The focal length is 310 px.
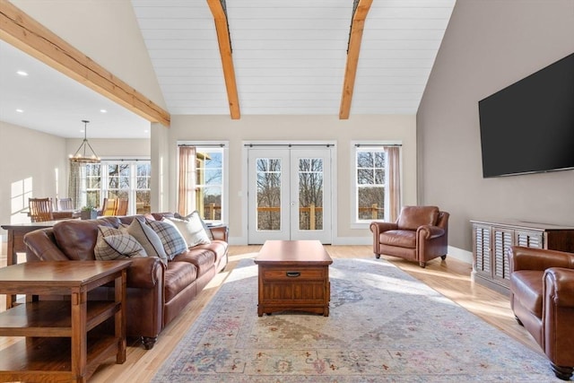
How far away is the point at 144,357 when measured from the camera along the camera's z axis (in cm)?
210

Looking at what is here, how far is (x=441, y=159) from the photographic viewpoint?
5676mm

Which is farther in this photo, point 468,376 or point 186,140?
point 186,140

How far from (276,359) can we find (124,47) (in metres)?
4.77

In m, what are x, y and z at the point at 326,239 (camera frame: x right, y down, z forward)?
(0.83, 1.03, 6.67)

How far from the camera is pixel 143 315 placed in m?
2.19

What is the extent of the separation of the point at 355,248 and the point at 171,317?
14.3 feet

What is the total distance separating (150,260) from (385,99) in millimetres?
5622

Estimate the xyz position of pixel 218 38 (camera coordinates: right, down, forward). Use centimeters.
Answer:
(-109, -243, 496)

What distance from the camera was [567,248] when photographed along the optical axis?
9.41 feet

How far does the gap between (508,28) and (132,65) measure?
5.31m

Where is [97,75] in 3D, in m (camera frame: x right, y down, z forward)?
(-2.37, -1.45, 3.91)

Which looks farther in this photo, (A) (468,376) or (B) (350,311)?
(B) (350,311)

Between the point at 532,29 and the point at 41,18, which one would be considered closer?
the point at 41,18

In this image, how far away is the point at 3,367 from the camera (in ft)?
5.36

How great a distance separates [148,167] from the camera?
8828 millimetres

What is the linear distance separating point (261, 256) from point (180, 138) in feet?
14.9

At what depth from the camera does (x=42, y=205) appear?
588 centimetres

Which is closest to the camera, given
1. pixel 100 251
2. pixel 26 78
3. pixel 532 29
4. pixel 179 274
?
pixel 100 251

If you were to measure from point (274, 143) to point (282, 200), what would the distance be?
1.21 m

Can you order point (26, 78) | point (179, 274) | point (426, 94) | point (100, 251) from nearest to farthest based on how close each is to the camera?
point (100, 251) → point (179, 274) → point (26, 78) → point (426, 94)

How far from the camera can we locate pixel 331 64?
18.8 ft

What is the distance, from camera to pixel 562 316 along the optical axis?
185cm
